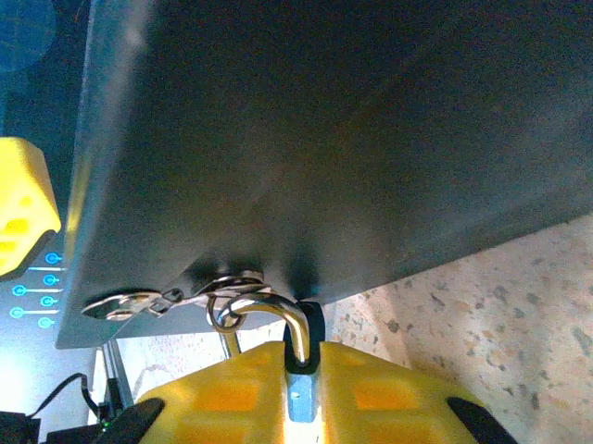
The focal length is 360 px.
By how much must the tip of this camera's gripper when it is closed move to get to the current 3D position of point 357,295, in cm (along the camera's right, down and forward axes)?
(1.6, -1.4, 1.5)

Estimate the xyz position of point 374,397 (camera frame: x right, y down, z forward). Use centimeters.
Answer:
(1.6, 3.5, 7.3)

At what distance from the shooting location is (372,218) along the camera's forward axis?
0.208ft

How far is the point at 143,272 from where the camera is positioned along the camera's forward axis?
0.079 meters

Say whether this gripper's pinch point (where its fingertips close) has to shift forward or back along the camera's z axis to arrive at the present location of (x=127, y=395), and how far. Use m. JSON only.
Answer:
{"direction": "forward", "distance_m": 0.300}

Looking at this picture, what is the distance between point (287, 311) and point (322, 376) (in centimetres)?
1.7

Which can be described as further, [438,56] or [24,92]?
[24,92]

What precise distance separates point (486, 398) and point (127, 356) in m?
0.424

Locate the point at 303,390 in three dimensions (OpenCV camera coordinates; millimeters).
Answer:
(1, 43, 94)

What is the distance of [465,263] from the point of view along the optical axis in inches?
3.18

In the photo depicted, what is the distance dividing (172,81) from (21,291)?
71.1cm

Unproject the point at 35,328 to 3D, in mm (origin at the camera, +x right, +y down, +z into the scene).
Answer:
(-437, 172, 597)

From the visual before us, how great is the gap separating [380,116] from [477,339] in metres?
0.059

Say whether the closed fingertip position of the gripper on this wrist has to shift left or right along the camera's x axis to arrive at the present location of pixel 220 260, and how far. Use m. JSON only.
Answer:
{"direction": "left", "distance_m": 0.017}

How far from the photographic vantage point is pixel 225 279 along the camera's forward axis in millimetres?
84

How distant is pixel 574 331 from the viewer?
2.46 inches

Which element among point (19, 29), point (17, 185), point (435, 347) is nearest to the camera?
point (435, 347)

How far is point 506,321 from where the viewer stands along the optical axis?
0.072 metres

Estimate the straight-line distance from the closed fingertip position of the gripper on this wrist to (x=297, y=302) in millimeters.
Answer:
18

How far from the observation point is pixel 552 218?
0.216 feet

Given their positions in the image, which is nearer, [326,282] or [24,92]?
[326,282]

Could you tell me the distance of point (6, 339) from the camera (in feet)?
1.896

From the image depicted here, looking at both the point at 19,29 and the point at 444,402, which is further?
the point at 19,29

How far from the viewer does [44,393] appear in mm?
614

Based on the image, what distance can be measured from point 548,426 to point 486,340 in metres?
0.017

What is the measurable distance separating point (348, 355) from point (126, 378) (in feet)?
1.342

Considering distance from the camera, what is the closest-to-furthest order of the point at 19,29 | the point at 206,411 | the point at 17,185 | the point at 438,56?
the point at 438,56, the point at 206,411, the point at 17,185, the point at 19,29
